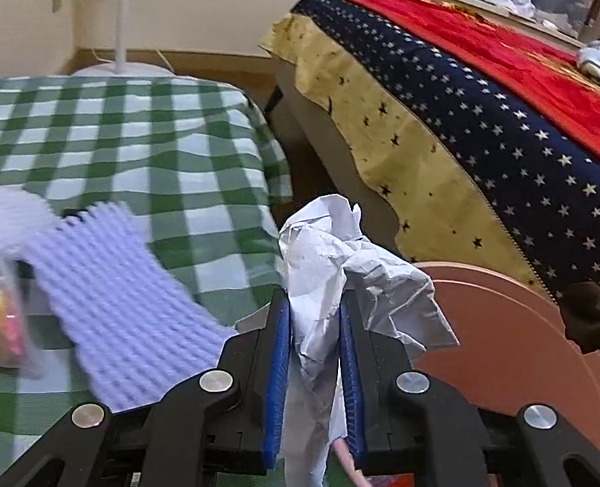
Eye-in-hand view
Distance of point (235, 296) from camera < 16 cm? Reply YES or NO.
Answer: NO.
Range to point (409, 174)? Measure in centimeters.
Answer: 53.1 cm.
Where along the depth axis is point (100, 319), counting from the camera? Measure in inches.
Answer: 8.1 in.
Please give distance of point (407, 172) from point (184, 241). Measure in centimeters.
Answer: 34.0 cm.
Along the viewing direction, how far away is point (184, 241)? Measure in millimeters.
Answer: 293 mm.
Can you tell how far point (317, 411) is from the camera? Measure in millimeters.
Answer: 115 mm.
